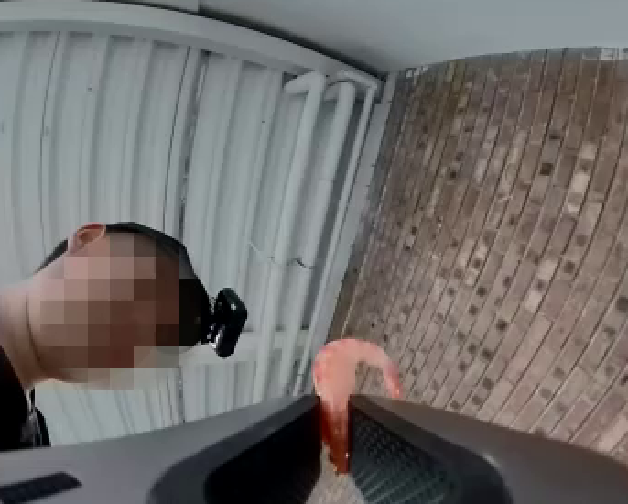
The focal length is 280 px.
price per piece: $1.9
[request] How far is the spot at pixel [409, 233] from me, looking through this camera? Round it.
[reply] In this image, the depth of the spot at pixel [409, 233] is roughly 4 feet.
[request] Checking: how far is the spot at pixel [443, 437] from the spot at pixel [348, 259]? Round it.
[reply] Taking depth into account, the spot at pixel [443, 437] and the spot at pixel [348, 259] are 5 feet apart.
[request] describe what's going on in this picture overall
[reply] a gripper is holding up a pink, curved shrimp at the bottom of the view. a person with a pixelated face and a dark device strapped to their head is on the left, and the view looks tilted. behind them are pale ribbed panels, white pipes and a brown brick wall.
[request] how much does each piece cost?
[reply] $1.9
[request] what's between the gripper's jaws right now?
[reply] a pink shrimp
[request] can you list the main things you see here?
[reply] a person, pipes, a brick wall, gripper jaws, a shrimp
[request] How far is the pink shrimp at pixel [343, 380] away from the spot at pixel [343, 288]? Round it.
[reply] The vector from the pink shrimp at pixel [343, 380] to the spot at pixel [343, 288] has a length of 5 feet.
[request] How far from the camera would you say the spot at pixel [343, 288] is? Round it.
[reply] The camera is separated from the spot at pixel [343, 288] by 6 feet.
